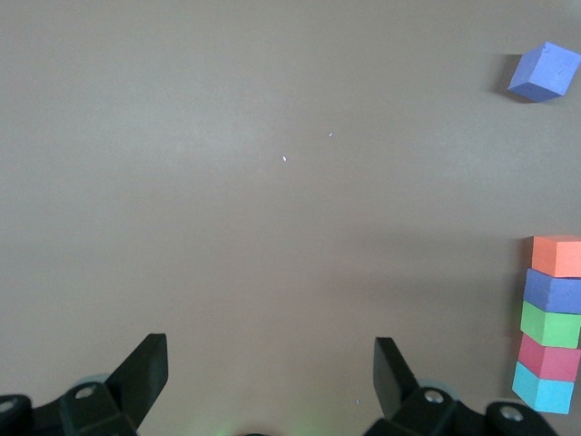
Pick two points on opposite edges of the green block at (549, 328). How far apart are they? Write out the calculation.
Real size ~ 5.8 cm
Edges: (545, 346), (553, 312)
Apparent size = sqrt((553 - 545)**2 + (346 - 312)**2) = 35 px
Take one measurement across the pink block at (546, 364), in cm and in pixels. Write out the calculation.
Real size ~ 5.4 cm
Edges: (543, 378), (551, 347)
Apparent size = sqrt((551 - 543)**2 + (378 - 347)**2) = 32 px
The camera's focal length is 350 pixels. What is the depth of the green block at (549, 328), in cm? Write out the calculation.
Distance = focal length * real size / apparent size = 350 * 5.8 / 35 = 58.0 cm
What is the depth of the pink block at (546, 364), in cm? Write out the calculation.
Distance = focal length * real size / apparent size = 350 * 5.4 / 32 = 59.1 cm
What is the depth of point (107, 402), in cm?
10.3
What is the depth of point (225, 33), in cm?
59.3
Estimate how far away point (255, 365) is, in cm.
67.0
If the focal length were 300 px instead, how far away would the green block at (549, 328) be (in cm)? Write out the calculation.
Distance = focal length * real size / apparent size = 300 * 5.8 / 35 = 49.7 cm
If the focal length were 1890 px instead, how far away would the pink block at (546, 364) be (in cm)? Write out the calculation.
Distance = focal length * real size / apparent size = 1890 * 5.4 / 32 = 318.9 cm
